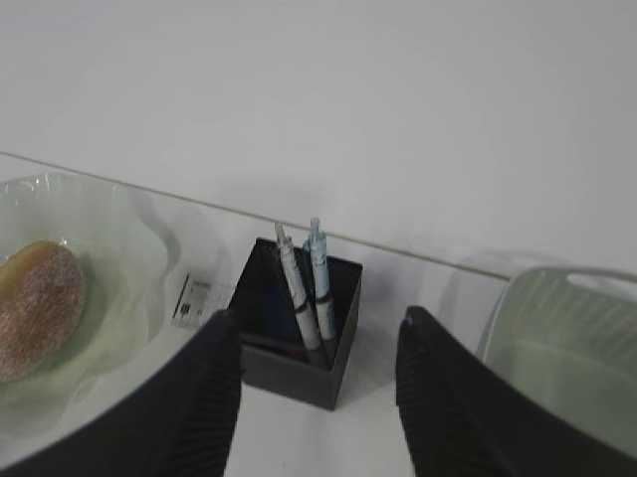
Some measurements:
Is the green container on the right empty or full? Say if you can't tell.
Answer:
looks empty
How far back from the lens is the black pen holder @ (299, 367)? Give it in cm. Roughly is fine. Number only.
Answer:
28
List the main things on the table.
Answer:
pale bowl, brown bread-like item, black box, pens, small clear object, green container
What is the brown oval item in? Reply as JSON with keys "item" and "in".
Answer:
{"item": "brown oval item", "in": "pale green bowl"}
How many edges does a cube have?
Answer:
12 edges
